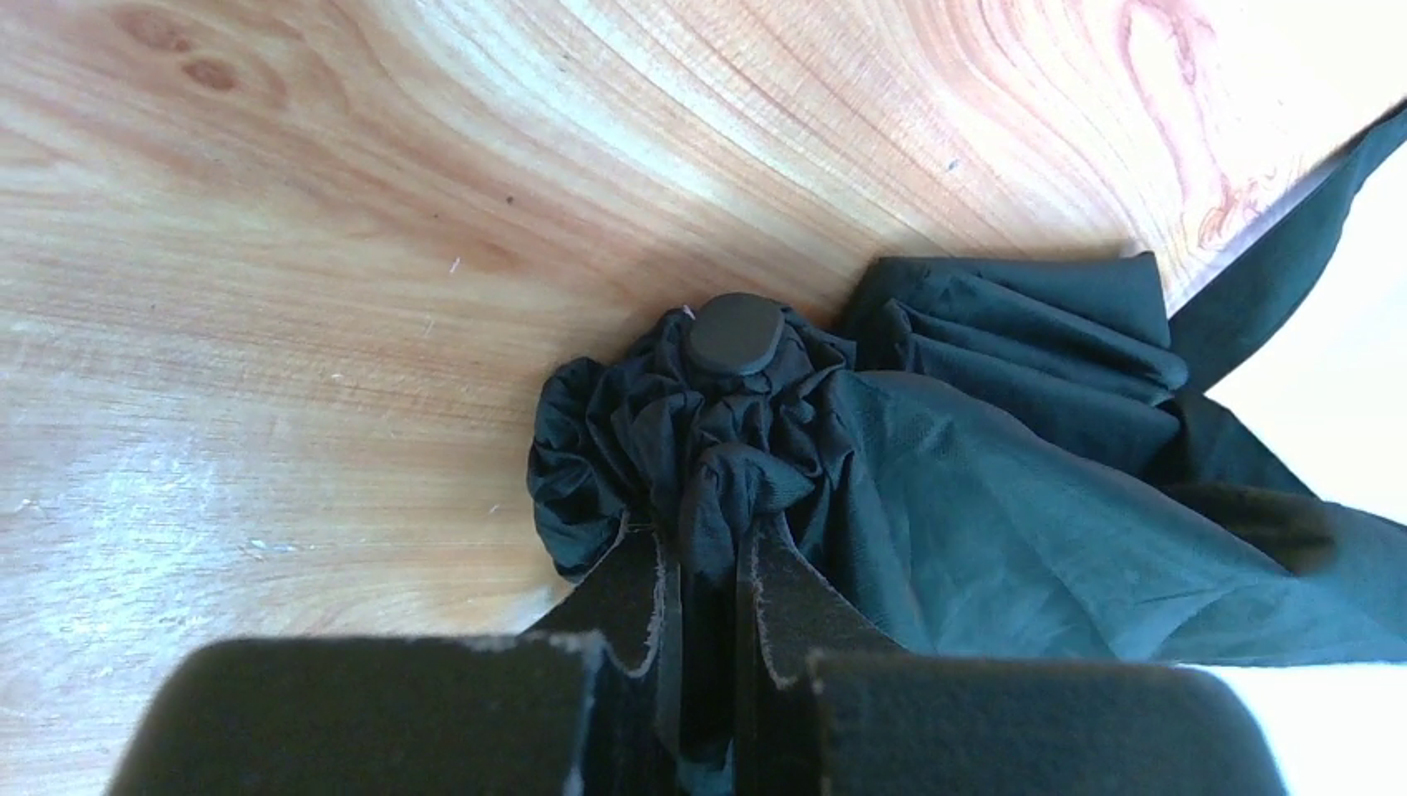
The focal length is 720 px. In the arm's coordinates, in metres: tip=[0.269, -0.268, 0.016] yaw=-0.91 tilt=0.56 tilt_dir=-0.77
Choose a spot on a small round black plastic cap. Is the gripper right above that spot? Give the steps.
Small round black plastic cap: at (735, 334)
Where the gripper would land: (673, 440)
Error right in the image ~ 0.006 m
Error up in the image ~ 0.039 m
Image right, in the arm's axes = (cos(yaw), sin(yaw)) = (cos(-0.91), sin(-0.91)) = (0.614, -0.790)
Image up, in the arm's axes = (-sin(yaw), cos(yaw)) = (0.790, 0.614)
Move = error right * image right + error up * image up = 0.006 * (0.614, -0.790) + 0.039 * (0.790, 0.614) = (0.034, 0.019) m
Target = tip + move = (0.269, -0.268) + (0.034, 0.019) = (0.303, -0.249) m
Length of the move = sqrt(0.034**2 + 0.019**2) = 0.039 m
Lined up (within 0.02 m)? 0.039 >= 0.02, so no
